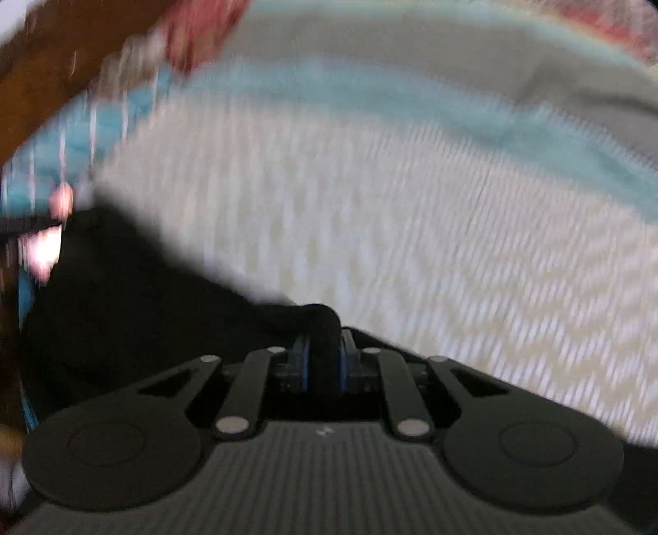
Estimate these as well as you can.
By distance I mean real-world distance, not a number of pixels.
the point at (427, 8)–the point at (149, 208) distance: 58.2 cm.
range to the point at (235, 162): 36.8 cm.
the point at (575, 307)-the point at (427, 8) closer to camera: The point at (575, 307).
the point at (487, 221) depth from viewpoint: 24.5 cm.
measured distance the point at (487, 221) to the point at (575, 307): 11.3 cm.
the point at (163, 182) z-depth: 38.4 cm.
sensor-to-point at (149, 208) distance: 35.4 cm.
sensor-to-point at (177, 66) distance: 56.0 cm.
